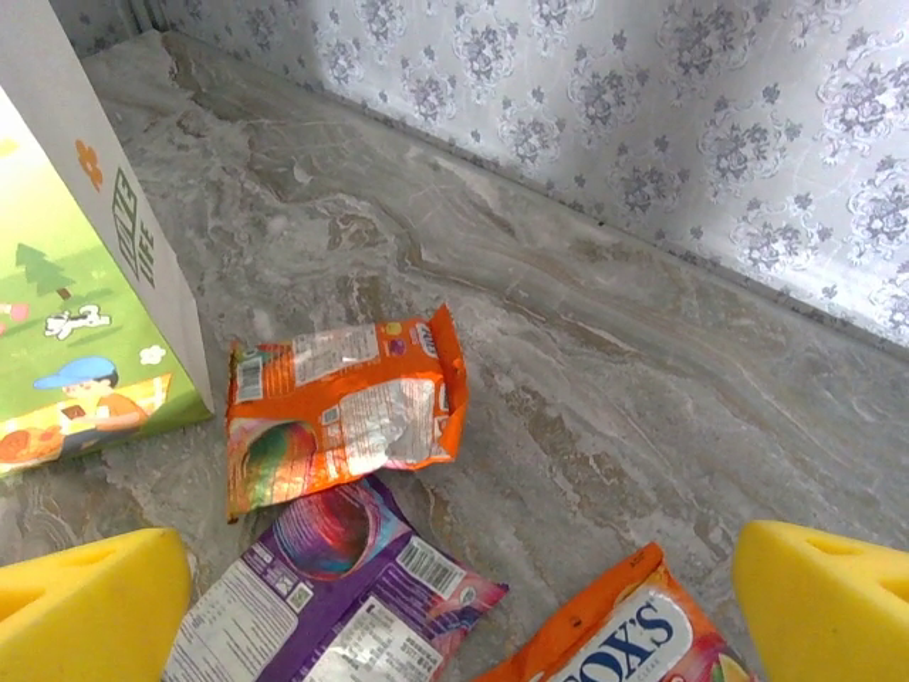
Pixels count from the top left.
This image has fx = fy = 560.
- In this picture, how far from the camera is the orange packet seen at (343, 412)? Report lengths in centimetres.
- ~33.5 cm
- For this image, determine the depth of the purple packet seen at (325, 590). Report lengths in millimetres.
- ~286 mm
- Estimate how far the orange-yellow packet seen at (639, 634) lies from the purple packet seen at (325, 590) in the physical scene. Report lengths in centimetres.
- ~16.4 cm
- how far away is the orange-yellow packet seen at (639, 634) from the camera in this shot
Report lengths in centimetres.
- ~28.4 cm
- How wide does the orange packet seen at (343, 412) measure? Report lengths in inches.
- ~6.0 in
